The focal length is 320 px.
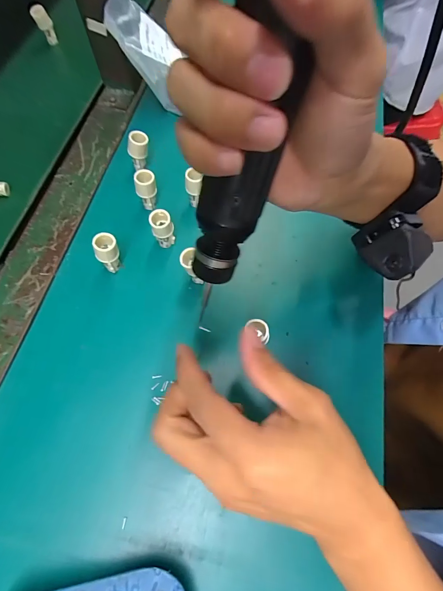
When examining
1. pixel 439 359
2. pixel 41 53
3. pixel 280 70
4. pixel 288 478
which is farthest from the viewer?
pixel 41 53

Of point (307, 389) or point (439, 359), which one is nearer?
point (307, 389)

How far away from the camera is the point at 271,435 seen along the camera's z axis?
158 mm

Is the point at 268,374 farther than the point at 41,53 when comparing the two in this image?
No

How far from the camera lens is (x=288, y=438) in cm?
15.8

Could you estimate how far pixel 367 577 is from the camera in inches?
6.53

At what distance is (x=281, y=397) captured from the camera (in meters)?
0.174

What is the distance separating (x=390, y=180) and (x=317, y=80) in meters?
0.098

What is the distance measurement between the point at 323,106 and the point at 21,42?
526mm

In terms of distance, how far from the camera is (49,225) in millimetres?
324

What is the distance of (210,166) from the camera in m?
0.132

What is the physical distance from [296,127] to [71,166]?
0.999 ft

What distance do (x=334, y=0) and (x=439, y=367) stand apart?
0.310 metres

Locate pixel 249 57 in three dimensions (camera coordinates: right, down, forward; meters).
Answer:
(0.009, -0.077, 0.104)

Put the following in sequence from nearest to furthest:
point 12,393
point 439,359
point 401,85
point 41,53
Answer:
1. point 12,393
2. point 439,359
3. point 41,53
4. point 401,85

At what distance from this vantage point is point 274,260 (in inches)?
12.58

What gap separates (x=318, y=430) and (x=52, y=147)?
405mm

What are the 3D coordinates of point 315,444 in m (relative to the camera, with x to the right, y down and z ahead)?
(0.047, 0.073, 0.159)

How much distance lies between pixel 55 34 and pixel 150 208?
13.82 inches

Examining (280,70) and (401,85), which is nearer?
(280,70)

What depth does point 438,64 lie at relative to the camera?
674 millimetres

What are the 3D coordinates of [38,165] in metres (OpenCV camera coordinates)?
(-0.209, -0.148, 0.368)

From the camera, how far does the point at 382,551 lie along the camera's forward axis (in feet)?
0.534
